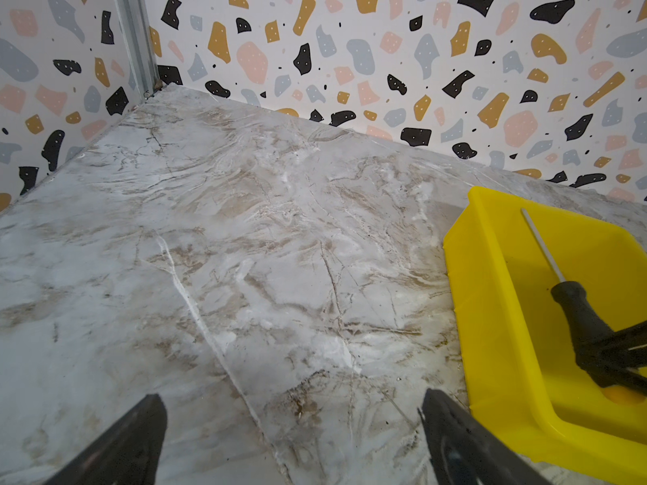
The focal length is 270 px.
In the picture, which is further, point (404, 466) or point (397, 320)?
point (397, 320)

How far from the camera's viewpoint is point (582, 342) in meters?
0.221

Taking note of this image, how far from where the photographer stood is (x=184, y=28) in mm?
467

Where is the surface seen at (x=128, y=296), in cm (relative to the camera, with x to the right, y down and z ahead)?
(-17.7, 4.6, 22.7)

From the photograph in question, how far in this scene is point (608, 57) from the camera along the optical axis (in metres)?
0.478

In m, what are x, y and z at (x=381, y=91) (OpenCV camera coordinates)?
(0.102, -0.255, 0.522)

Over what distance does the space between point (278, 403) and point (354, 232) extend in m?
0.209

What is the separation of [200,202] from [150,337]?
16.4cm

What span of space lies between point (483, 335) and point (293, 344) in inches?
6.40

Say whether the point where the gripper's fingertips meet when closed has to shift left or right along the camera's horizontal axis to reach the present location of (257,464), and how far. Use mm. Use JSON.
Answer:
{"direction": "left", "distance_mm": 35}

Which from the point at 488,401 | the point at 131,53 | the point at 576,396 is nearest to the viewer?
the point at 488,401

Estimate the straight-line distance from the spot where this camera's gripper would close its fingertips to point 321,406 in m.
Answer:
0.138

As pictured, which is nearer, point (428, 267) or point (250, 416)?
point (250, 416)

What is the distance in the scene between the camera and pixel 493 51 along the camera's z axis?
1.570 ft

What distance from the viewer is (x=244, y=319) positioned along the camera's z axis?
0.793ft

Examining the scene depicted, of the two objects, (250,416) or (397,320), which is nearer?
(250,416)

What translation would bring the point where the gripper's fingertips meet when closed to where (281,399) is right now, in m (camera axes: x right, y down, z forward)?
(-0.023, 0.061, 0.116)

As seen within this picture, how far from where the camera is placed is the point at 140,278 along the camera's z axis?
0.791 feet

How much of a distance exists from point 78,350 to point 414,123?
1.942 feet

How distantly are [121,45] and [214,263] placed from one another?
44.4 cm

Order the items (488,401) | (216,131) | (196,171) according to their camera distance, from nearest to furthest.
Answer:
(488,401) < (196,171) < (216,131)

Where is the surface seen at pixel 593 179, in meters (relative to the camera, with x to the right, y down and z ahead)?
(0.527, -0.115, 0.603)

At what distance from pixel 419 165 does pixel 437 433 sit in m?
0.468

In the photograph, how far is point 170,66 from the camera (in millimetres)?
506

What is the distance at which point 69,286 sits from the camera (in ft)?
0.720

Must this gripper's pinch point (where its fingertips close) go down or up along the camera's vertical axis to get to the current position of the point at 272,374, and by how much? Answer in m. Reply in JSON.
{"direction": "down", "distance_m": 0.047}

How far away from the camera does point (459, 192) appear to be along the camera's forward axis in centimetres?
47.2
